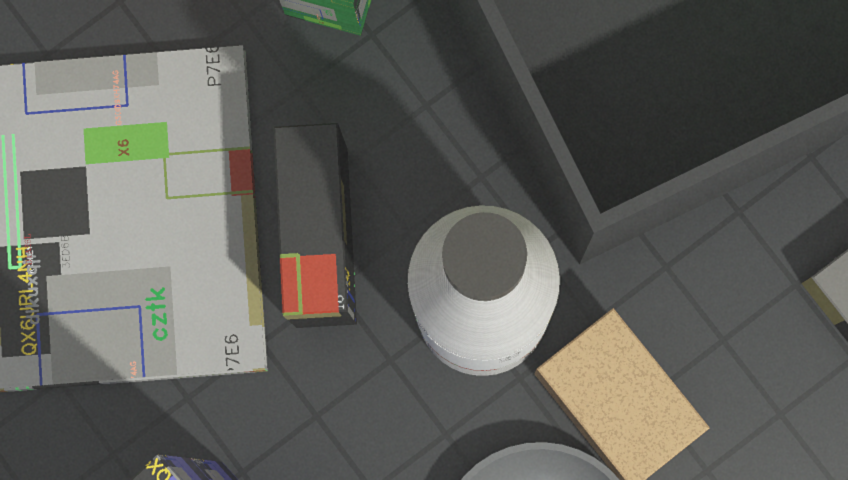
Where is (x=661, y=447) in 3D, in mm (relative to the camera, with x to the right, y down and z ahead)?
(103, 90, 918)

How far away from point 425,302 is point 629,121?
20.0cm

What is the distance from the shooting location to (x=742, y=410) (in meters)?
0.962

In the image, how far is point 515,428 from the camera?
3.162 ft

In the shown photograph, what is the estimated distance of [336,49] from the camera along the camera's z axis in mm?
987

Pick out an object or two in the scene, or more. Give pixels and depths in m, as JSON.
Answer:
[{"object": "bottle", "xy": [483, 289], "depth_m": 0.740}]

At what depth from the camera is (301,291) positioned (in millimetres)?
902

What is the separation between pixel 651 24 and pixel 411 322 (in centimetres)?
17.8

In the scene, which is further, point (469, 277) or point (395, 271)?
point (395, 271)

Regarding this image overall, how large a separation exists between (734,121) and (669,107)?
0.100 feet

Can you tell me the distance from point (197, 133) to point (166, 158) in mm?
18

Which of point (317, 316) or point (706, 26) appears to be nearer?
point (317, 316)

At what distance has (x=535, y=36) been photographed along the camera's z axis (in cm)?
98.2

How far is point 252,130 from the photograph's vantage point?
0.983m

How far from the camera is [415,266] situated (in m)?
0.827

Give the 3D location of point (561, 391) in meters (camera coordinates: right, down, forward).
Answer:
(0.060, 0.066, 0.922)

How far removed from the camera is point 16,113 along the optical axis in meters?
0.974

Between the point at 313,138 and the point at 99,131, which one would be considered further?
the point at 99,131
